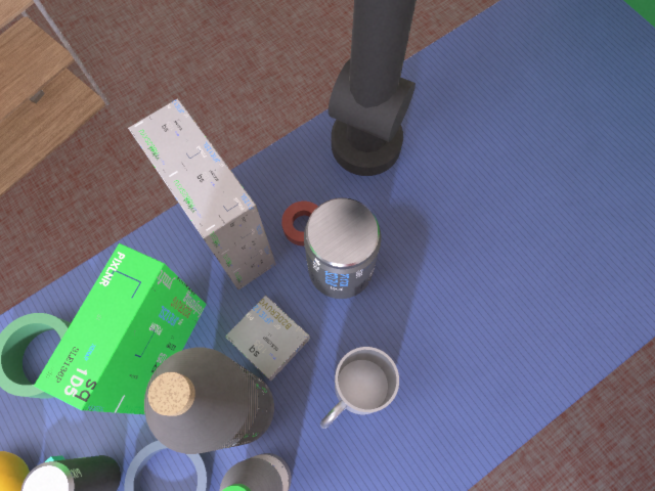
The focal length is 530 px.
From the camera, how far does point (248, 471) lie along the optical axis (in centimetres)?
50.0

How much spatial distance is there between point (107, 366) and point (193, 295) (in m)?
0.17

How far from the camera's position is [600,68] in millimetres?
834

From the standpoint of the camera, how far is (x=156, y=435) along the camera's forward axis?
0.44 meters

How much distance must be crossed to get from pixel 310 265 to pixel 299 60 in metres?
1.43

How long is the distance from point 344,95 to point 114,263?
13.05 inches

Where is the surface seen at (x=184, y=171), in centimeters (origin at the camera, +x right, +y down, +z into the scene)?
(-14.7, -7.7, 54.9)

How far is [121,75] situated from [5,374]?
1488 millimetres

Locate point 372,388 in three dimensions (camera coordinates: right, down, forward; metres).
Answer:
(0.056, 0.181, 0.678)

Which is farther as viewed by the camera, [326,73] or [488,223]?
[326,73]

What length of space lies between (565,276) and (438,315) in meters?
0.18

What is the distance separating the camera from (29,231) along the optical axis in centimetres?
168.8

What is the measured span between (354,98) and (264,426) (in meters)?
0.40

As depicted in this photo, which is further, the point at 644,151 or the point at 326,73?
the point at 326,73

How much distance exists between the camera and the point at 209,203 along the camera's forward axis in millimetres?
537

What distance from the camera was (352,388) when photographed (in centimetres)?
67.8

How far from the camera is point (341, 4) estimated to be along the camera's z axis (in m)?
1.97

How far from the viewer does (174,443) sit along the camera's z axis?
0.43 metres

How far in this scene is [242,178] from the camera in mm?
778

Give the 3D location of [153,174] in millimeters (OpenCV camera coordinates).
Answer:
(-575, -235, 1750)
